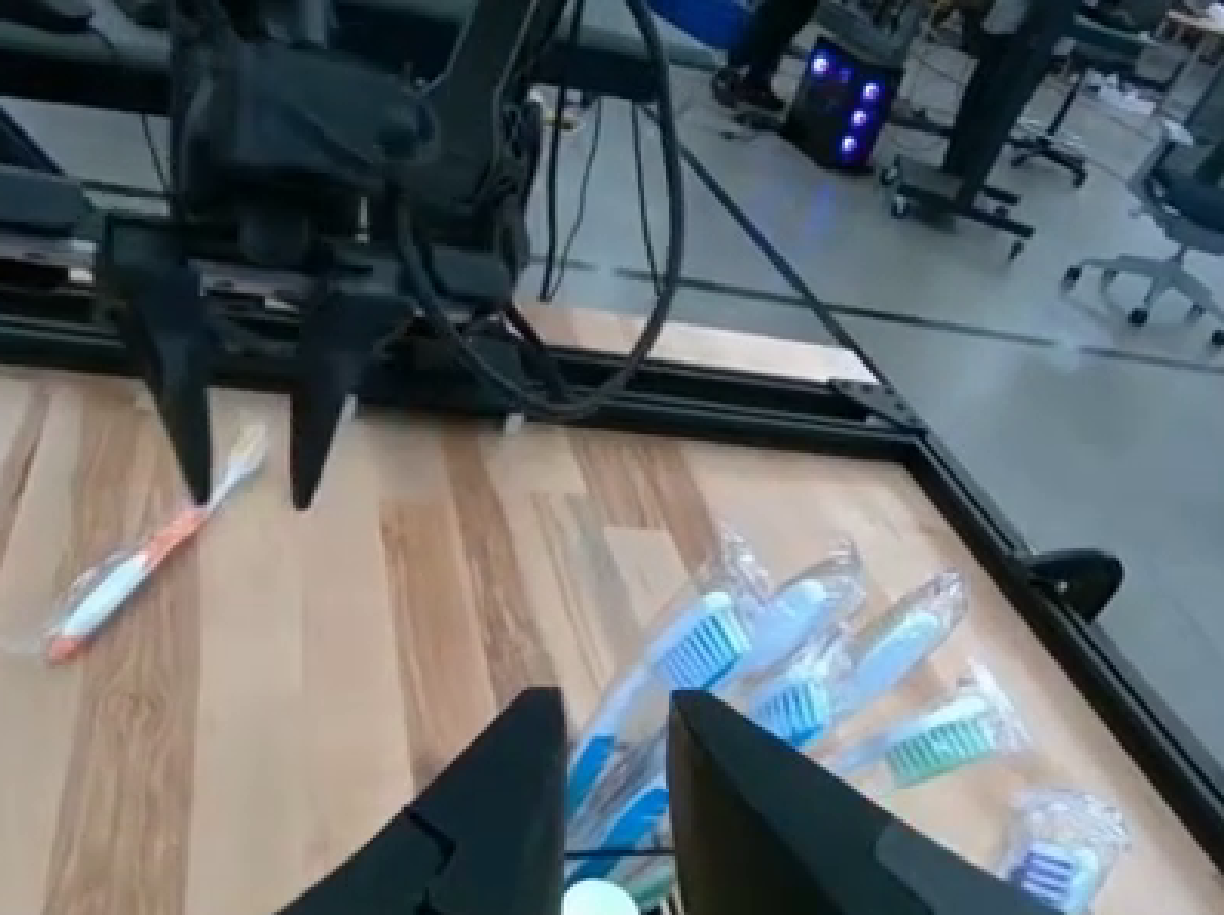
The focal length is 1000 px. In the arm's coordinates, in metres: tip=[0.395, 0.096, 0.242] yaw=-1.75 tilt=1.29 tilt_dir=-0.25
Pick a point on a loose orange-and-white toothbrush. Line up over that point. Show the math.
Loose orange-and-white toothbrush: pixel (137, 571)
Going straight down, the gripper lands: below the picture
Offset right in the picture ≈ -0.135 m
Offset up in the picture ≈ 0.284 m
Picture right, in the arm's axes = (cos(yaw), sin(yaw)) = (cos(-1.75), sin(-1.75)) = (-0.178, -0.984)
Picture up, in the arm's axes = (-sin(yaw), cos(yaw)) = (0.984, -0.178)
Move = offset right × picture right + offset up × picture up = -0.135 × (-0.178, -0.984) + 0.284 × (0.984, -0.178) = (0.303, 0.082) m
New position = tip + move = (0.395, 0.096) + (0.303, 0.082) = (0.698, 0.178) m
Length of the move = √(0.303² + 0.082²) = 0.314 m
Lined up to begin with (within 0.02 m)? 0.314 ≥ 0.02, so no
